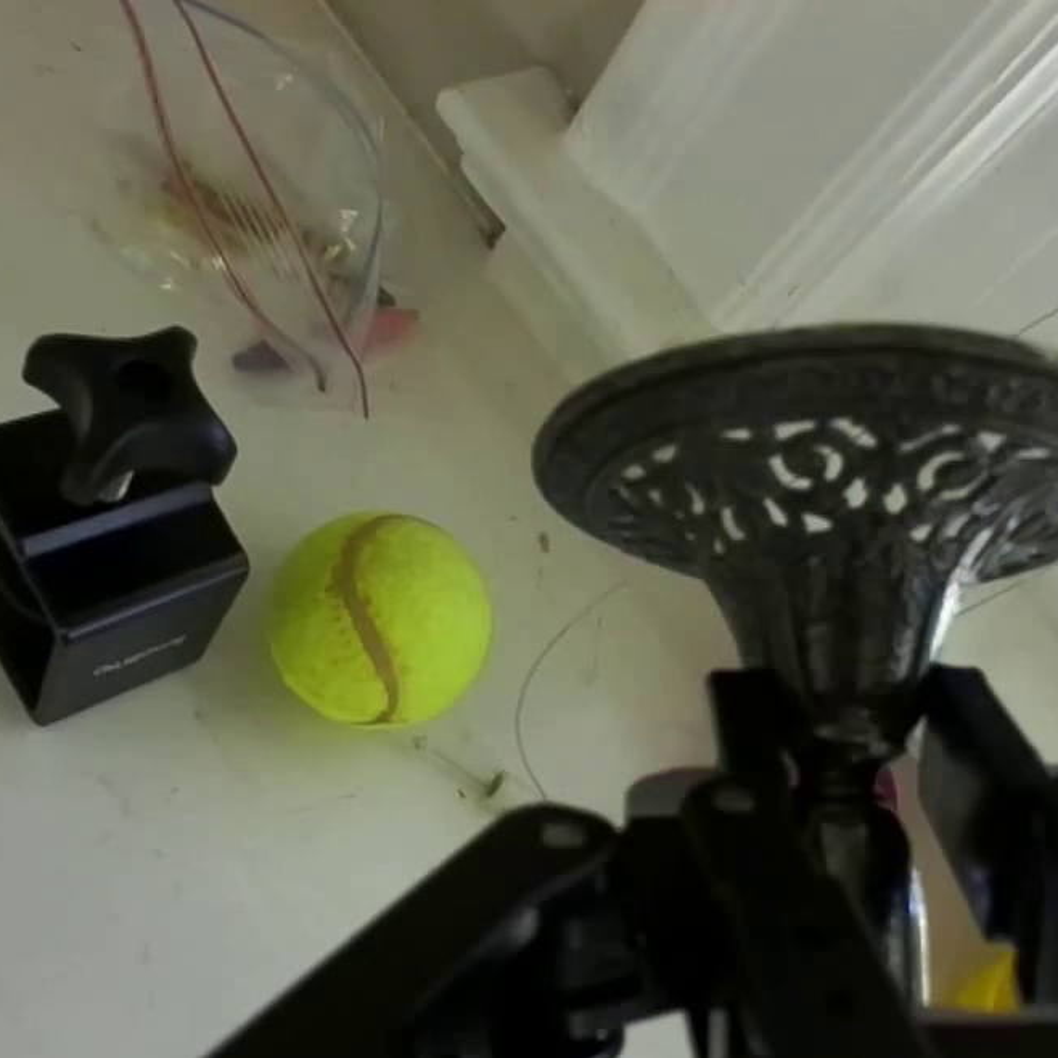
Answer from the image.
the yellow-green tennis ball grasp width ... 62 millimeters
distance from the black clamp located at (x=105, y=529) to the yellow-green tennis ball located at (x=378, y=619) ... 74 millimeters
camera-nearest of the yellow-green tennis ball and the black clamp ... The black clamp
